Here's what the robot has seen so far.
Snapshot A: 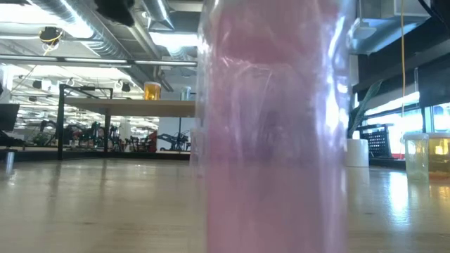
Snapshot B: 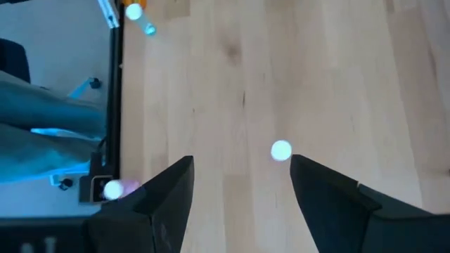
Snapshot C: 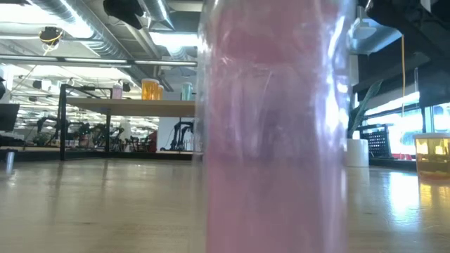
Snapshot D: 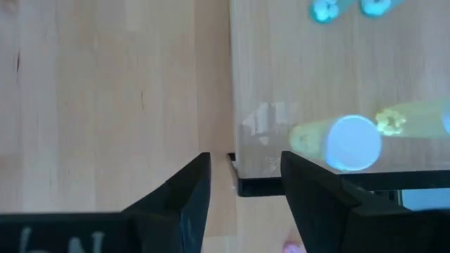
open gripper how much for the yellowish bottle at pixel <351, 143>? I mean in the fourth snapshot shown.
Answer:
Around 0.9in
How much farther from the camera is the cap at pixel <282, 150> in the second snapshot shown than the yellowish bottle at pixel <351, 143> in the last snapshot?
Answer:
7.6in
